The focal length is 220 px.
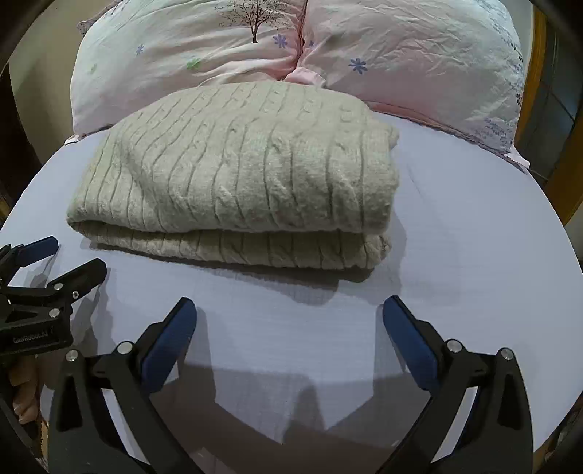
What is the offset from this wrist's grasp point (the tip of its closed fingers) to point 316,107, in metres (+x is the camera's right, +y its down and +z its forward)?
(0.016, -0.126, 0.002)

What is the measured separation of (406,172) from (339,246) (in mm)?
123

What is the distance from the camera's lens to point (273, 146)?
0.085 m

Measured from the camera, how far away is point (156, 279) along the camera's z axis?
0.116 meters

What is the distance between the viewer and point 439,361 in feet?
0.183

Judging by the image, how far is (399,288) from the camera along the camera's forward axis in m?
0.115

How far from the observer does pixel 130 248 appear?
0.413ft

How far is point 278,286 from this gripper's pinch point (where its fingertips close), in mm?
19

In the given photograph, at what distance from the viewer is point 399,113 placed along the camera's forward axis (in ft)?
0.894

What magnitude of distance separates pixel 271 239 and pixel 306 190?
0.134 feet

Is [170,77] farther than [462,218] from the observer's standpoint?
Yes

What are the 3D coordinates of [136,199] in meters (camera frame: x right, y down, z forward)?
(-0.094, -0.025, 0.111)

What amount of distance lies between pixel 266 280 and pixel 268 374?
49mm

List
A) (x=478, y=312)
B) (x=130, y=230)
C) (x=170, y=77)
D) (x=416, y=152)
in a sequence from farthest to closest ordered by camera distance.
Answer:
(x=170, y=77) > (x=416, y=152) > (x=130, y=230) > (x=478, y=312)

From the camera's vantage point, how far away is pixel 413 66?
0.661 feet

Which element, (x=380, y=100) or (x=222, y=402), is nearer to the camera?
(x=222, y=402)

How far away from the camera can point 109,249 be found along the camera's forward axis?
12.9 cm

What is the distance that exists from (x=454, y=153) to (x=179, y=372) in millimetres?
346

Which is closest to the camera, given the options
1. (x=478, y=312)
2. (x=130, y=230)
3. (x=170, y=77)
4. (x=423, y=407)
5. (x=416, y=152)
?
(x=423, y=407)

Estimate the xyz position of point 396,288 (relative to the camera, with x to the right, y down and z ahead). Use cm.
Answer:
(6.0, 2.7, 11.5)

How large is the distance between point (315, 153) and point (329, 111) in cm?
6.9

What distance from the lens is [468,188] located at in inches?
6.70

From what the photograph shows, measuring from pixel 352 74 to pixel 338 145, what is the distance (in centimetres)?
25.8

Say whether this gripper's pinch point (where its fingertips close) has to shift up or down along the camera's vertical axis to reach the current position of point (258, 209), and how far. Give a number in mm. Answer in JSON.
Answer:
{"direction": "up", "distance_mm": 49}

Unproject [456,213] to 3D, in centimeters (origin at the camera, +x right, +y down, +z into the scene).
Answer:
(13.6, -2.2, 14.7)

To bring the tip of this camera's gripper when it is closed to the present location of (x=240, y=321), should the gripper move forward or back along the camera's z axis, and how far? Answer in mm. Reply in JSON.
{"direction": "back", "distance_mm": 25}

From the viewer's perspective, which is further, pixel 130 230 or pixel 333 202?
pixel 130 230
